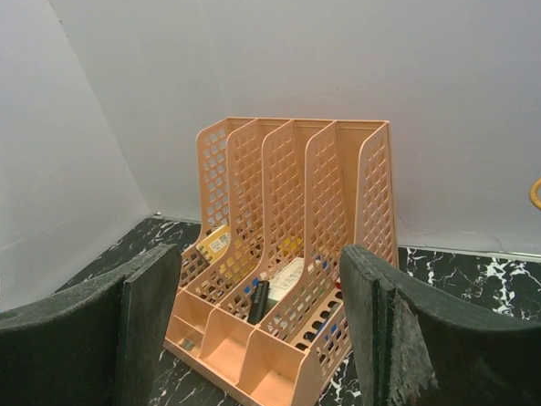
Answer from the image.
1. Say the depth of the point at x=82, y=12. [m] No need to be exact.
That's 0.78m.
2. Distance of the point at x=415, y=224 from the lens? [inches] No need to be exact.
Roughly 26in from the viewpoint.
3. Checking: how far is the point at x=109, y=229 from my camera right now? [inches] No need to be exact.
38in or so.
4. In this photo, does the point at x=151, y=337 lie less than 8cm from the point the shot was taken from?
nope
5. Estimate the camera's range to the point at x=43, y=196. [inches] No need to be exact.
Roughly 32in.
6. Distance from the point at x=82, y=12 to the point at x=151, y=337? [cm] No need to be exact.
About 88cm, straight-line.
